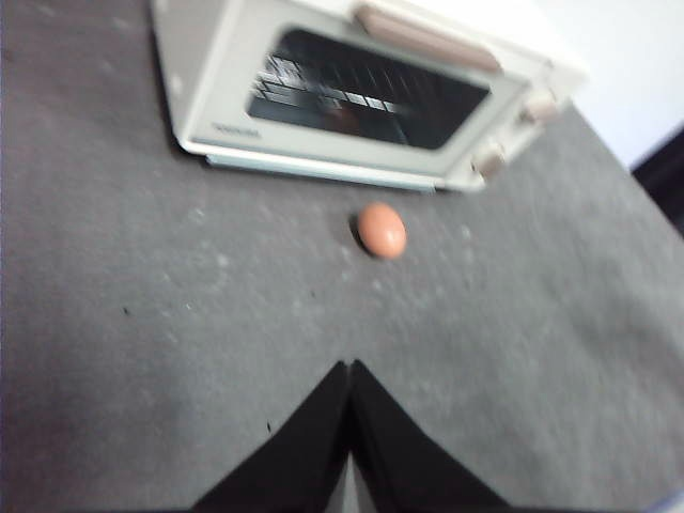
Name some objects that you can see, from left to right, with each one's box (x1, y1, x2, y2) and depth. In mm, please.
white toaster oven: [153, 0, 586, 191], 441 mm
brown egg: [358, 202, 407, 259], 464 mm

